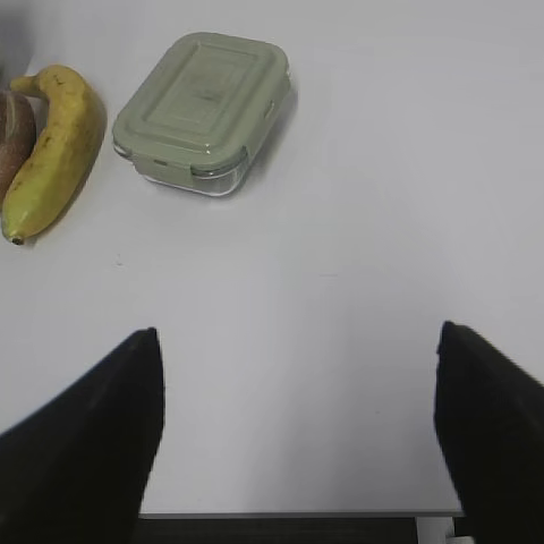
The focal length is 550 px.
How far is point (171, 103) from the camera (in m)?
0.409
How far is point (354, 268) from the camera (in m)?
0.391
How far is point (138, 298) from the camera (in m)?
0.386
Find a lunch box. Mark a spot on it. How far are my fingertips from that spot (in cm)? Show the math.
Where the fingertips would meet: pixel (298, 368), depth ≈ 12.1 cm
Lunch box: pixel (202, 111), depth ≈ 40.3 cm
Forward = object depth − fingertip depth = 40.3 − 12.1 = 28.2 cm
Right of the fingertips ≈ -7.2 cm
Down from the fingertips ≈ -12.6 cm
Straight-line distance = √(forward² + right² + down²) = √(28.2² + (-7.2)² + (-12.6)²) = 31.7 cm
